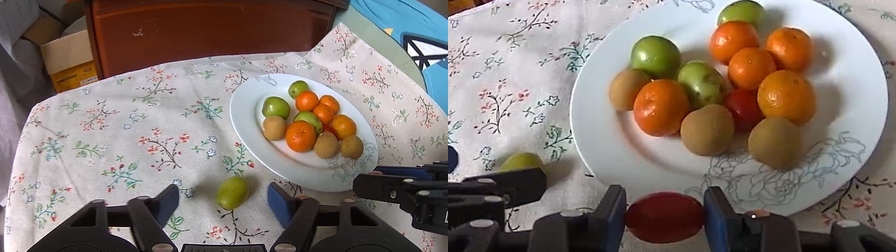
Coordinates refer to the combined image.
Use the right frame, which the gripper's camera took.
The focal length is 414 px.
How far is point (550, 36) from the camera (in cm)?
35.5
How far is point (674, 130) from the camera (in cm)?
23.7
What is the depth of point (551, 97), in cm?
29.6
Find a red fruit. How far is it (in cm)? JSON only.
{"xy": [664, 217], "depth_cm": 13.2}
